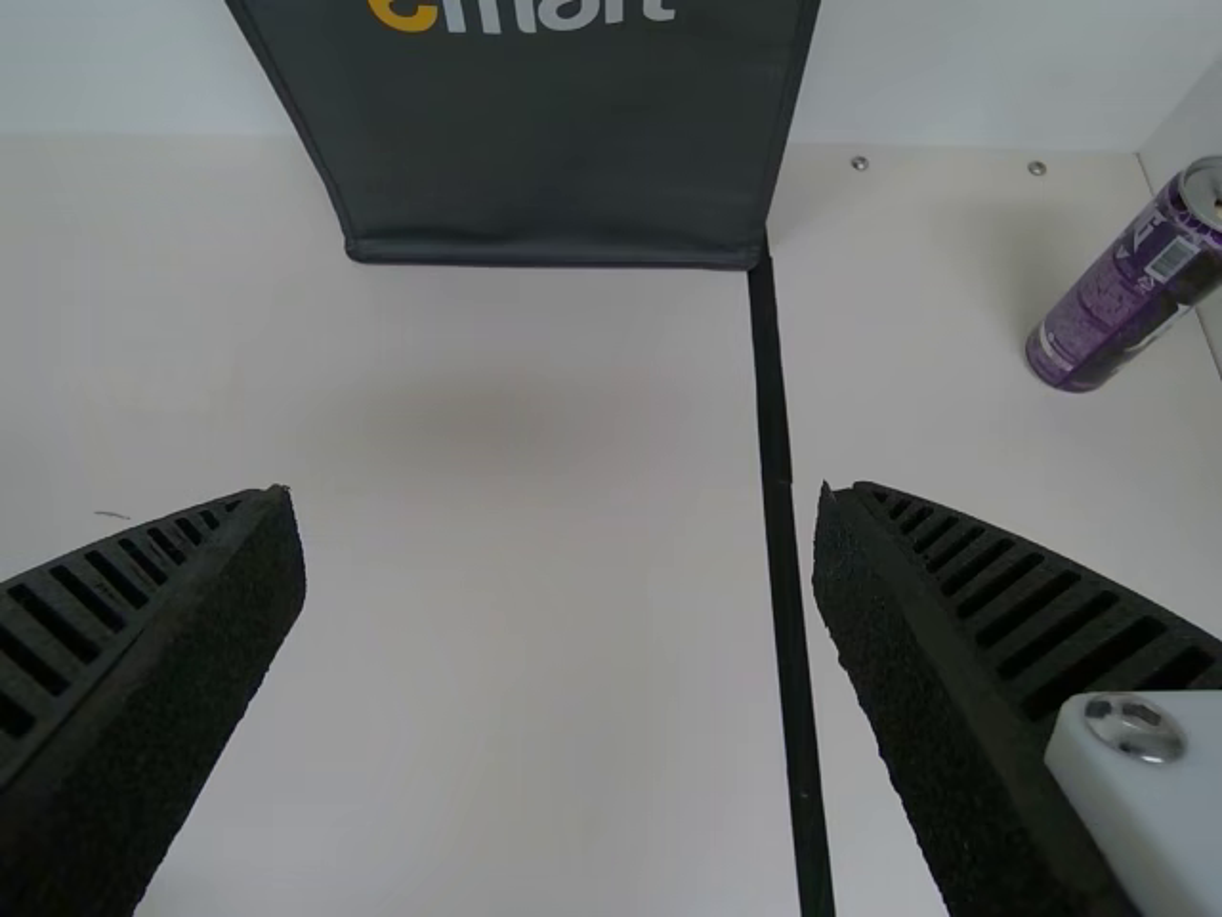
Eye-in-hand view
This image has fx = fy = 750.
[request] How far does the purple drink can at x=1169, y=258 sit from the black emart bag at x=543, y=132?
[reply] 13.8 inches.
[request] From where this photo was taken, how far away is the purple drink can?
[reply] 15.4 inches.
